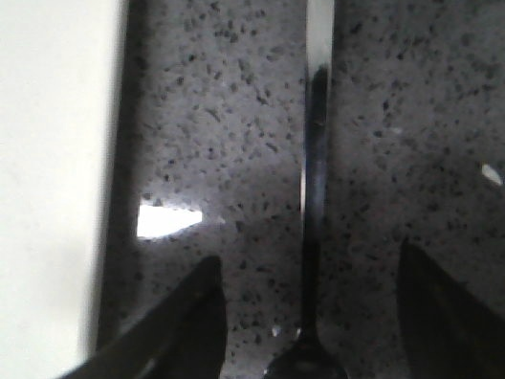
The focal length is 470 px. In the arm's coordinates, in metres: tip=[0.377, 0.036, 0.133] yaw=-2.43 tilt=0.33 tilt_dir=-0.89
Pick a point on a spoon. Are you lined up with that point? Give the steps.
Spoon: pixel (304, 373)
Spot straight below the gripper: (313, 266)
Offset right in the image: about -0.004 m
Offset up in the image: about -0.029 m
Image right, in the arm's axes = (cos(yaw), sin(yaw)) = (cos(-2.43), sin(-2.43)) = (-0.757, -0.653)
Image up, in the arm's axes = (-sin(yaw), cos(yaw)) = (0.653, -0.757)
Move = offset right * image right + offset up * image up = -0.004 * (-0.757, -0.653) + (-0.029) * (0.653, -0.757) = (-0.016, 0.025) m
Target = tip + move = (0.377, 0.036) + (-0.016, 0.025) = (0.361, 0.061) m
Length of the move = sqrt((-0.016)^2 + 0.025^2) = 0.030 m
Lined up (within 0.02 m)? 0.030 >= 0.02, so no
